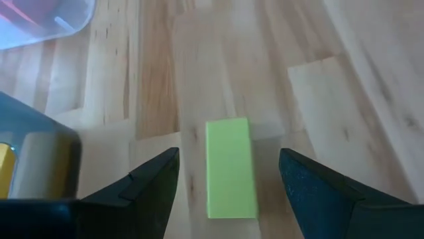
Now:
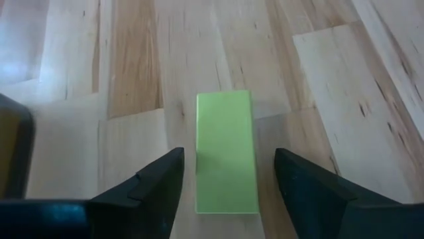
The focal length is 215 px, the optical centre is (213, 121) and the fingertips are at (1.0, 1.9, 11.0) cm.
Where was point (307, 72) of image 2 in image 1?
[299, 100]
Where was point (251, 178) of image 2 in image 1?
[249, 187]
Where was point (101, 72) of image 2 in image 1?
[130, 102]
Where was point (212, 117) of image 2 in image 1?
[218, 141]
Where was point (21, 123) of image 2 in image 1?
[72, 144]
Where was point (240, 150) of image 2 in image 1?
[240, 167]
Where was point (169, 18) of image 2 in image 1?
[184, 55]
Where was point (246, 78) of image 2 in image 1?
[246, 105]
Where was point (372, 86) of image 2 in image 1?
[355, 112]
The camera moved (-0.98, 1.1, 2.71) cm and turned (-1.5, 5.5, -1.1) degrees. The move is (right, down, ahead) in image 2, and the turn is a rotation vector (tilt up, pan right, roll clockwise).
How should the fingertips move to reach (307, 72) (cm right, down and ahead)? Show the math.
Same point in image 1: (299, 100)
Lens distortion: small
Corrected for the turn = (299, 100) rotated by (1.5, -5.5, 1.1) degrees = (276, 96)
Disparity in x = 276 − 307 = -31 px
Pixels from centre = 276 − 213 = 63 px
Depth = (focal length × move right − pixels from centre × move ahead) / disparity = (215 × (-0.98) − 63 × 2.71) / (-31) = (-210.7 − 170.73) / (-31) = -381.43 / (-31) = 12.3 cm
Right of the camera = (x − centre x) × depth / focal length = (307 − 213) × 12.3 / 215 = 5.4 cm
Down from the camera = (y − centre y) × depth / focal length = (72 − 121) × 12.3 / 215 = -2.8 cm
Offset = (right, down, depth) − fingertips = (5.4, -2.8, 12.3) − (1.0, 1.9, 11.0) = (4.4, -4.7, 1.3) cm
Between the fingers? no
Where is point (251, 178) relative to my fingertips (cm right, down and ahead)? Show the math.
Same point in image 1: (249, 187)
Lens distortion: small
Corrected for the turn = (249, 187) rotated by (1.5, -5.5, 1.1) degrees = (227, 181)
Disparity in x = 227 − 251 = -24 px
Pixels from centre = 227 − 213 = 14 px
Depth = (focal length × move right − pixels from centre × move ahead) / disparity = (215 × (-0.98) − 14 × 2.71) / (-24) = (-210.7 − 37.94) / (-24) = -248.64 / (-24) = 10.4 cm
Right of the camera = (x − centre x) × depth / focal length = (251 − 213) × 10.4 / 215 = 1.8 cm
Down from the camera = (y − centre y) × depth / focal length = (178 − 121) × 10.4 / 215 = 2.8 cm
Offset = (right, down, depth) − fingertips = (1.8, 2.8, 10.4) − (1.0, 1.9, 11.0) = (0.8, 0.9, -0.6) cm
Between the fingers? yes
